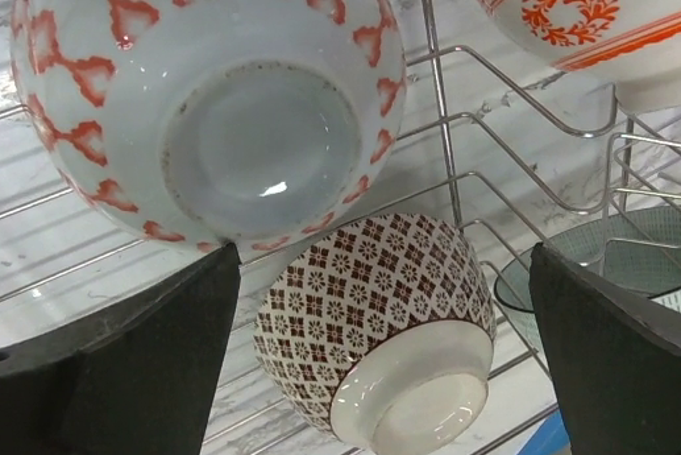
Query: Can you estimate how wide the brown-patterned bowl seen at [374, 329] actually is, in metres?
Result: Approx. 0.096 m
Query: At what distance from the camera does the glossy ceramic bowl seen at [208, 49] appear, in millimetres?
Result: Approx. 110 mm
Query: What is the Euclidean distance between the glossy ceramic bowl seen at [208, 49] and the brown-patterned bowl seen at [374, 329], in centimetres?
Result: Approx. 12.0 cm
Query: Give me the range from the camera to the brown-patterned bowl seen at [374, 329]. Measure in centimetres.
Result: Approx. 19.1 cm
